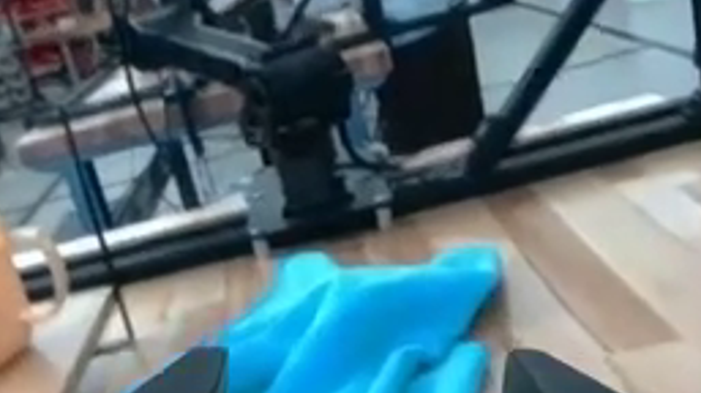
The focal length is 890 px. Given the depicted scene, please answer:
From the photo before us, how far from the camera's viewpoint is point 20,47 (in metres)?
4.726

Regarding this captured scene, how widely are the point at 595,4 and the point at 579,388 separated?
70.0 cm

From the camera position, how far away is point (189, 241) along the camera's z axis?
31.46 inches

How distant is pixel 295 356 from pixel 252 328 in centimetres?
11.2

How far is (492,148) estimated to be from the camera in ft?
2.550

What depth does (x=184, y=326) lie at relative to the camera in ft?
2.170

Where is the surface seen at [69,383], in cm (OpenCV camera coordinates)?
(-16.5, 10.9, 50.3)

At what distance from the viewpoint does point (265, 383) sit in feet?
1.714

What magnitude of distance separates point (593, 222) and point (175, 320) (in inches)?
12.68

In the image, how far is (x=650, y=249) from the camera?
59.7 cm

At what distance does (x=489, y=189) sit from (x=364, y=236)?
120mm

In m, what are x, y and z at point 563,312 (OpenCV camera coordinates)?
(0.128, 0.071, 0.540)

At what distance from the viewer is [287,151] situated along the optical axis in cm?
76.1

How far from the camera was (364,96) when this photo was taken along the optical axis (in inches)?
31.16

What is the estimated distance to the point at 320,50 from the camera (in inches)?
29.61

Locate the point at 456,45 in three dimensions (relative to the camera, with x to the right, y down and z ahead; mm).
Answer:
(91, -131, 785)

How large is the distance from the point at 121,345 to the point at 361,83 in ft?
0.974

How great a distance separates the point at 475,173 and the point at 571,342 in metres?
0.296
